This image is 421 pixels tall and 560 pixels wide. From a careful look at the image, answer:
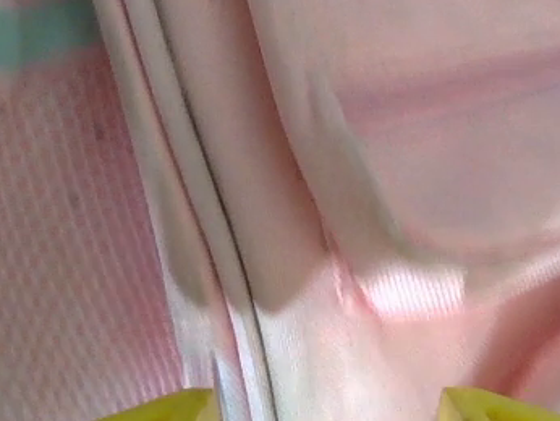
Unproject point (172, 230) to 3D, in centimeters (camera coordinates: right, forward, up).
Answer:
(-1.5, 9.3, -0.3)

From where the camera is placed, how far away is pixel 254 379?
3.95 inches

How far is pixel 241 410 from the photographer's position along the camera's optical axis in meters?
0.101

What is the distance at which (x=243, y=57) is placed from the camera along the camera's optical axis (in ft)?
0.327

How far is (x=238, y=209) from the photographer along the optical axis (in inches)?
3.81

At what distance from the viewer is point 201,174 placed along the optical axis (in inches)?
3.70

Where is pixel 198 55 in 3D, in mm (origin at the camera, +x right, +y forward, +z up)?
(-12, 94, 23)

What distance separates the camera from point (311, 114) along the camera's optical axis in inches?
3.92

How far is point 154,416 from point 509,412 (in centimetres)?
4.6

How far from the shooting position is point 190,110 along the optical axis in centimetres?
9.4

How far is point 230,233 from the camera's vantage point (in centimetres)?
9.7

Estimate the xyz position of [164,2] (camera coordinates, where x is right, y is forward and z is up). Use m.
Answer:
(-0.016, 0.091, 0.030)

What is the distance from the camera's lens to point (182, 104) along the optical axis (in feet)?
0.303
